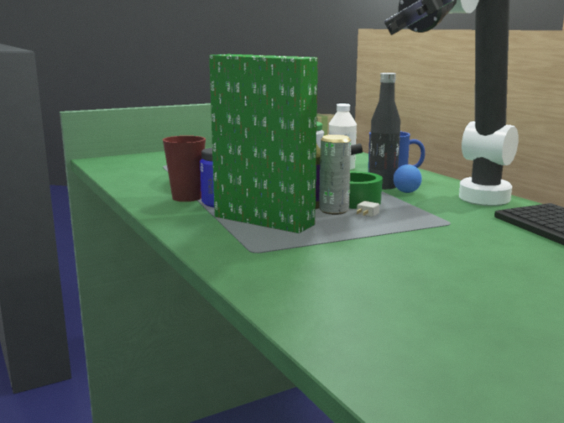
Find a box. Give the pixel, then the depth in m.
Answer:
(264, 139), 0.951 m

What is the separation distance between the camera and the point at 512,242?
92.3 centimetres

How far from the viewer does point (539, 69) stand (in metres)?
1.299

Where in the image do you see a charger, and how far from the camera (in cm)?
[368, 209], 104.7 cm

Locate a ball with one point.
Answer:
(407, 179)

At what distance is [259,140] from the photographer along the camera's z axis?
3.140 ft

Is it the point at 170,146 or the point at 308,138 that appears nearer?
the point at 308,138

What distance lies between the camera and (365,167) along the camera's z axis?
4.712 ft

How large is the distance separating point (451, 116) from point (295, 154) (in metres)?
0.766

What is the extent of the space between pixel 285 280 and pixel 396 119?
542 mm

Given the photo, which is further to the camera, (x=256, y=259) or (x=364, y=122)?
(x=364, y=122)

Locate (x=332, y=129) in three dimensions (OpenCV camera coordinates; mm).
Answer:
(117, -189, 1387)

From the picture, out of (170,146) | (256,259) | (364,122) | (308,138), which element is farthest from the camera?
(364,122)

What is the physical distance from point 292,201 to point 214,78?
23.6 cm

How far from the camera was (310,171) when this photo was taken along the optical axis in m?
0.960

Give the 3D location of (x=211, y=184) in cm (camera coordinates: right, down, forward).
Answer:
(-12.7, -4.9, 108.4)

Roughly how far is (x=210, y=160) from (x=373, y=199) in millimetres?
303

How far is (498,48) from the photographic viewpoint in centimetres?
102.8

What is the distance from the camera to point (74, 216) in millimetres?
1546

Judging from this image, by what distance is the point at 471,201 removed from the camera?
112.9cm
